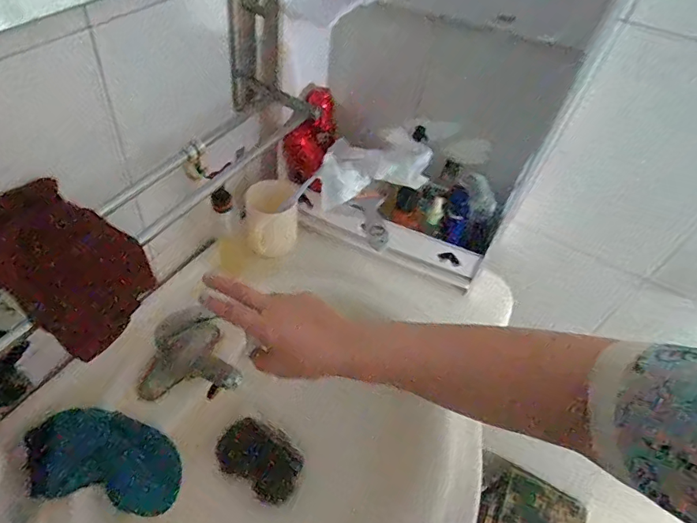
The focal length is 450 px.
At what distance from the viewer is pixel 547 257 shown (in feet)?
2.504

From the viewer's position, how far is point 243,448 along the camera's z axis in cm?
57.6

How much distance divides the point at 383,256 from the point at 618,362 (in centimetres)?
40.0

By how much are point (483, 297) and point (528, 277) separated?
14.9 centimetres

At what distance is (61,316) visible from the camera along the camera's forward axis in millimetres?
355

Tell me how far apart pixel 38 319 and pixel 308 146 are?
42.2 centimetres

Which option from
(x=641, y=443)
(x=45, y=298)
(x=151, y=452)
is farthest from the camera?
(x=151, y=452)

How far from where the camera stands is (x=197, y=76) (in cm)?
58.4

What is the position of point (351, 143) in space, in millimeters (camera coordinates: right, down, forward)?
(3, -175, 676)

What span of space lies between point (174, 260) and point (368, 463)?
1.221 feet

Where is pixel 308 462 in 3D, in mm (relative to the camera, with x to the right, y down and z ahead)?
(-53, 259, 584)

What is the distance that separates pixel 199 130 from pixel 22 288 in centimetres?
37.3

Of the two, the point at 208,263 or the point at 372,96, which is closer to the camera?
the point at 208,263

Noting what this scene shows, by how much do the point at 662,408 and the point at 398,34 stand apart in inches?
21.71

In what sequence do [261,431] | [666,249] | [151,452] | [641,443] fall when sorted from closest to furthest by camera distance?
[641,443] → [151,452] → [261,431] → [666,249]

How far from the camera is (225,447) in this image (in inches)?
22.50

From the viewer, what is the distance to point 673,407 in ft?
0.987

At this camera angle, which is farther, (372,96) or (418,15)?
(372,96)

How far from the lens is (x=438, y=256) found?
687 mm

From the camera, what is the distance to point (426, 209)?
66.8cm

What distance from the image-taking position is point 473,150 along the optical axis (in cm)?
76.4

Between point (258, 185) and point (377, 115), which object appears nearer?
point (258, 185)

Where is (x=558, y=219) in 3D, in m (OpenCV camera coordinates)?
(0.310, -0.063, 0.711)
